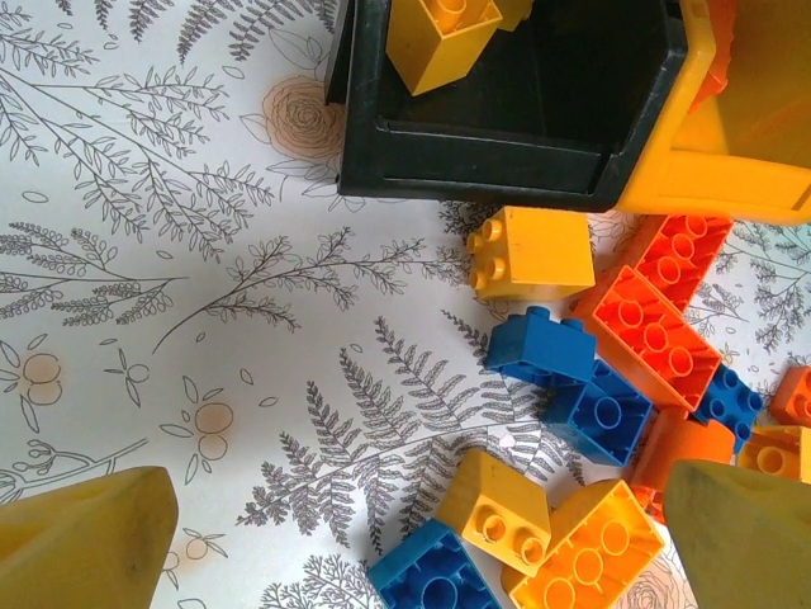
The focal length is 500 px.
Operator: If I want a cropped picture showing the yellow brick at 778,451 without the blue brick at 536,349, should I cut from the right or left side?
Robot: left
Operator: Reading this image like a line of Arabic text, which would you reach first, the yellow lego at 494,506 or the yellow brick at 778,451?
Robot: the yellow brick
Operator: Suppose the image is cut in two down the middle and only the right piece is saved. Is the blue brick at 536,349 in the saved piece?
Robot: yes
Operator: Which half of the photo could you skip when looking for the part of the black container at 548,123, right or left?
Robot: left
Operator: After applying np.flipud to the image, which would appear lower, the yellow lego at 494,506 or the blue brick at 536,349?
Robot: the blue brick
